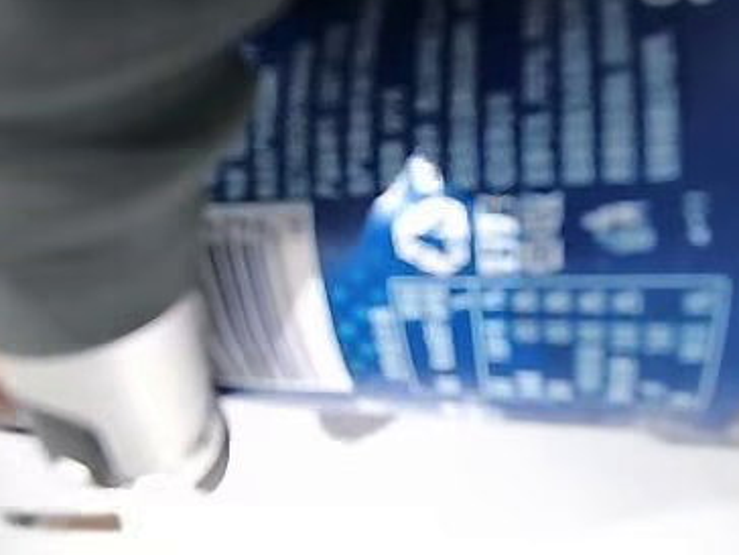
1. So how far away from us is pixel (315, 112) in this picture? I need it in cm. A rough figure will do. Tell me briefly.
It's about 7 cm away.
2. Checking: how far is pixel (632, 385) from my camera right now? I need it in cm. A rough figure will do. Tell me briefly.
The depth is 8 cm.
3. Quick check: how far is pixel (632, 385) from pixel (360, 206)? I need it in cm. A rough figure will do. Tell me briefly.
Approximately 4 cm.
4. Give the depth of pixel (338, 5) relative to the camera. I need it in cm. A rough figure will do. Tell me briefly.
The depth is 8 cm.
